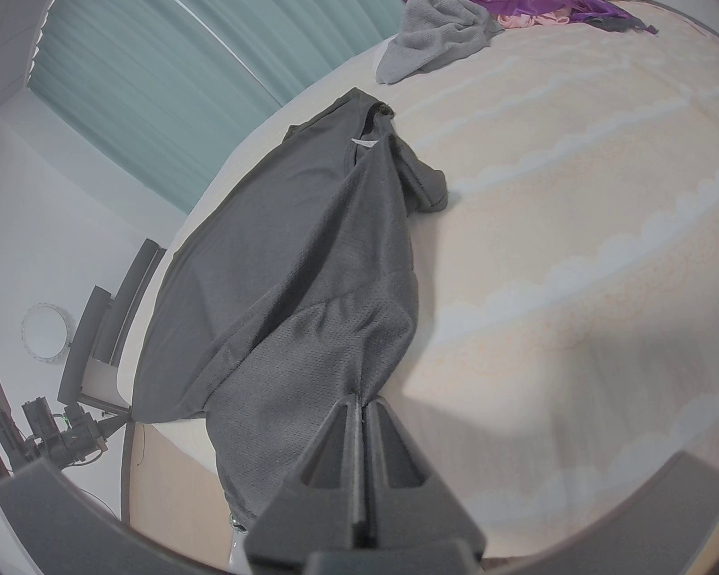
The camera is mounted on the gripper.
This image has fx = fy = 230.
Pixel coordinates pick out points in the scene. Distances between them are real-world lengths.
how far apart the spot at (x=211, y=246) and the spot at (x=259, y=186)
119 mm
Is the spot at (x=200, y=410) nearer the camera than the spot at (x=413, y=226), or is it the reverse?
the spot at (x=413, y=226)
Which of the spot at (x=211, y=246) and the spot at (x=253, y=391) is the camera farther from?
the spot at (x=211, y=246)
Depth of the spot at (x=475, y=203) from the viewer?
119 mm
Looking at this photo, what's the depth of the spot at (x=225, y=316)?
208 mm
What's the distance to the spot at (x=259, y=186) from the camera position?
322 mm
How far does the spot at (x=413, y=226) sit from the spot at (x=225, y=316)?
192 mm
